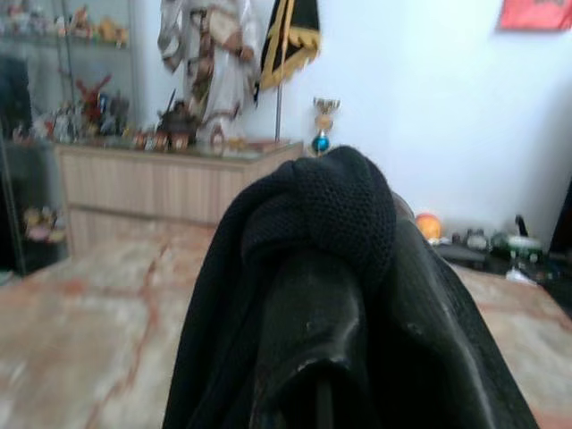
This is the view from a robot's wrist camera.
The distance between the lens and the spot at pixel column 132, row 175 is 35.9 in.
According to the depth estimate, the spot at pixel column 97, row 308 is 19.8 in from the camera.
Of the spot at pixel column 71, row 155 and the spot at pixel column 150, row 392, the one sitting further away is the spot at pixel column 71, row 155.
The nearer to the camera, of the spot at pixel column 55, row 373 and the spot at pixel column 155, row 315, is the spot at pixel column 55, row 373.
